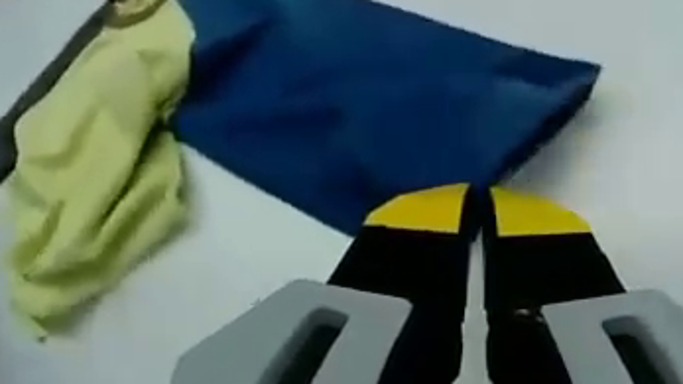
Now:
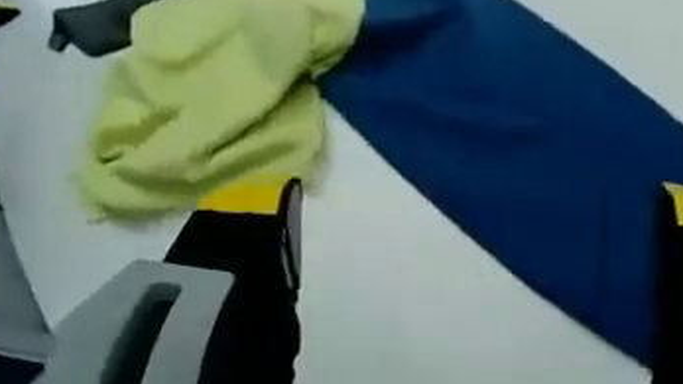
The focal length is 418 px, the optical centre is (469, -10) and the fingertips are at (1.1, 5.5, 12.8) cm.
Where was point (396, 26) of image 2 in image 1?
[222, 48]
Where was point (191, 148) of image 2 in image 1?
[79, 228]
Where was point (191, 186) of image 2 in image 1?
[94, 264]
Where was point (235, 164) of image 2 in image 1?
[122, 226]
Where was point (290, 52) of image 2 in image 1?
[136, 104]
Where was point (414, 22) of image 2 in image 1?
[236, 39]
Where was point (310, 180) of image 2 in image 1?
[185, 221]
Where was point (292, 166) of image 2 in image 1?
[165, 209]
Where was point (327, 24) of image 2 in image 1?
[162, 66]
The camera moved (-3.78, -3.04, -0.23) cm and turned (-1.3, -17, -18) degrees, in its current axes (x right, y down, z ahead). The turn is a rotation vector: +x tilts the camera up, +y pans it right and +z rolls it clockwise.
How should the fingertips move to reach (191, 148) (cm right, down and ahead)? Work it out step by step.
Same point in image 1: (79, 228)
Lens distortion: large, but it has little effect on this depth
Without the rotation = (79, 228) rotated by (1.3, 17, 18) degrees = (228, 82)
Parallax in y = 82 - 148 = -66 px
Pixels from centre = 82 - (-10) = 92 px
Depth = (focal length * move down - pixels from centre * move ahead) / parallax = (418 * (-3.04) - 92 * (-0.23)) / (-66) = (-1270.72 - (-21.16)) / (-66) = -1249.56 / (-66) = 18.9 cm
Right of the camera ≈ -15.9 cm
Down from the camera ≈ 9.1 cm
From the fingertips = (right, down, depth) - fingertips = (-15.9, 9.1, 18.9) - (1.1, 5.5, 12.8) = (-17.0, 3.6, 6.1) cm
Between the fingers? no
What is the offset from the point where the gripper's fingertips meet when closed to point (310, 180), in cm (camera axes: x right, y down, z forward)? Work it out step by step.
Same point in image 1: (185, 221)
Lens distortion: too large to triangulate
Depth ≈ 19.8 cm
Right of the camera ≈ -8.6 cm
Down from the camera ≈ 10.3 cm
From the fingertips = (right, down, depth) - fingertips = (-8.6, 10.3, 19.8) - (1.1, 5.5, 12.8) = (-9.7, 4.8, 7.0) cm
Between the fingers? no
